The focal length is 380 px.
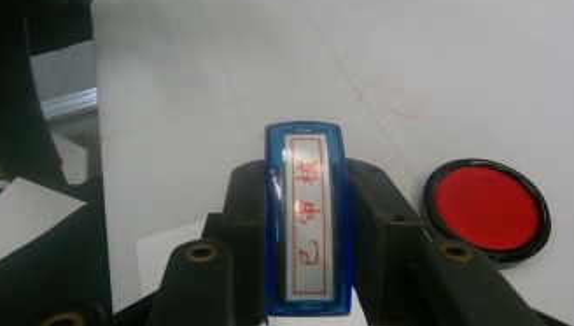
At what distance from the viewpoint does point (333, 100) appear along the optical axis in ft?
0.972

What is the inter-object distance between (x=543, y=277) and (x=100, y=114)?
1.047ft

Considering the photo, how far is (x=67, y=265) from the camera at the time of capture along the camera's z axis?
240 mm

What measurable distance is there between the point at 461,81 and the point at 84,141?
1150mm

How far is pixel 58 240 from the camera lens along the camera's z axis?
0.258m

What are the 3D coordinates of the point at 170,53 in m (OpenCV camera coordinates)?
(-0.104, -0.098, 0.337)

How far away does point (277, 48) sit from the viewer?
336 millimetres

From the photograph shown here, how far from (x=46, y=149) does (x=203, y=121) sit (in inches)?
10.75

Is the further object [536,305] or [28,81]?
[28,81]

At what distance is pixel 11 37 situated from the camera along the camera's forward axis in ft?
1.108

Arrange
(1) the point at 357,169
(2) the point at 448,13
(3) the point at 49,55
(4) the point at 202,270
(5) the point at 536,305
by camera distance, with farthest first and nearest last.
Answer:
(3) the point at 49,55
(2) the point at 448,13
(5) the point at 536,305
(1) the point at 357,169
(4) the point at 202,270

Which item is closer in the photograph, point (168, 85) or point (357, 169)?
point (357, 169)

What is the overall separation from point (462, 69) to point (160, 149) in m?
0.245

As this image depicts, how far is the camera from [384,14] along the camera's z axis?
0.359 metres

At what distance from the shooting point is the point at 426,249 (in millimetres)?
73

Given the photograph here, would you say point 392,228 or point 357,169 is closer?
point 392,228

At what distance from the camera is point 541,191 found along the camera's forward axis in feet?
0.801

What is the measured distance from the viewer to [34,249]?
24.9cm

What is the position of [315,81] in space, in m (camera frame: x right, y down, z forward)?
(0.023, -0.066, 0.310)

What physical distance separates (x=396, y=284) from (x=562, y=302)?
0.184m

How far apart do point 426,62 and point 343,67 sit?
0.222ft

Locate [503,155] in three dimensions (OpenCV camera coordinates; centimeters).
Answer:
(14.5, -0.5, 26.2)

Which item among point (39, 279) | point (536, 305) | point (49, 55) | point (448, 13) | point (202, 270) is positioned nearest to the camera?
point (202, 270)
